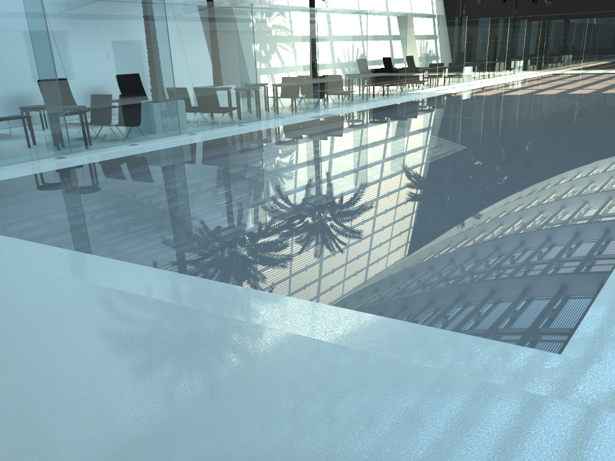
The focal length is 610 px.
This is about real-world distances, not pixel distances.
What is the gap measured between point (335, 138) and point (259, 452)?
1072cm

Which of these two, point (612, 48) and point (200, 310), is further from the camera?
point (612, 48)

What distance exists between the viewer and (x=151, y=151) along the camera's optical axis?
39.5ft

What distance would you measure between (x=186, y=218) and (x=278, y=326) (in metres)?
3.30

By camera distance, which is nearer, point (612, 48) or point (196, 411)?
point (196, 411)

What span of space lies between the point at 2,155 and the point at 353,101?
1179cm

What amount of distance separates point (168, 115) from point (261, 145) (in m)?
2.65

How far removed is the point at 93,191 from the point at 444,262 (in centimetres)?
538

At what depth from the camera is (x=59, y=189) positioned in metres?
8.77

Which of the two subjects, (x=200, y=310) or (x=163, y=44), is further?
(x=163, y=44)

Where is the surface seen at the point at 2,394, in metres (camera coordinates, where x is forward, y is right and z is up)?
(3.15, -1.61, -0.86)

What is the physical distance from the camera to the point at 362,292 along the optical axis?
14.7 feet

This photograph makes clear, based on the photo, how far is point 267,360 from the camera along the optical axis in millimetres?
3399

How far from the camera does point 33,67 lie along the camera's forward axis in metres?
11.1

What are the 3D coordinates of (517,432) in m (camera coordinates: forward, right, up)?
(2.62, 0.94, -0.90)

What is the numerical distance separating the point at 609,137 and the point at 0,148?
35.1 feet

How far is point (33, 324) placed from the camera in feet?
13.2

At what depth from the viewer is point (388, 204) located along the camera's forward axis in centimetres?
716

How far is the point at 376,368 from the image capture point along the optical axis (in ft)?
10.7

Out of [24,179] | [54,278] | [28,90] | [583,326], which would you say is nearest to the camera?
[583,326]

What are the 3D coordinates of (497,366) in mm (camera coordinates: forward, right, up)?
(3276, 1045, -743)

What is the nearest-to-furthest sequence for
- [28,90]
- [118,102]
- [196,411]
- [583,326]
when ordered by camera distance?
[196,411] → [583,326] → [28,90] → [118,102]

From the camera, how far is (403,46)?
73.8 feet
